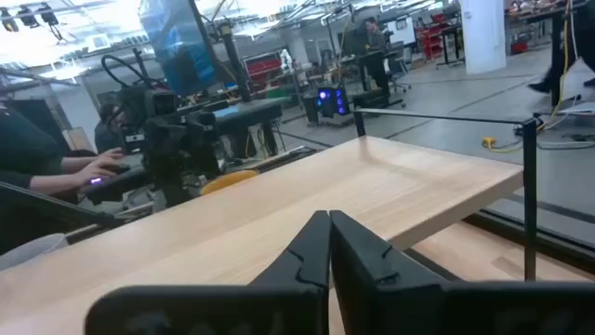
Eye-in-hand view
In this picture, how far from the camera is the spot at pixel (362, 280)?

0.067 m.

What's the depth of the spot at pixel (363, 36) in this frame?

4.221 m.

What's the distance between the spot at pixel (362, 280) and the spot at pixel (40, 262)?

0.330 m.

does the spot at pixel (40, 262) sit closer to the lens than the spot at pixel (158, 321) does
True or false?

False.

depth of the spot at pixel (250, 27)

3.964 m.

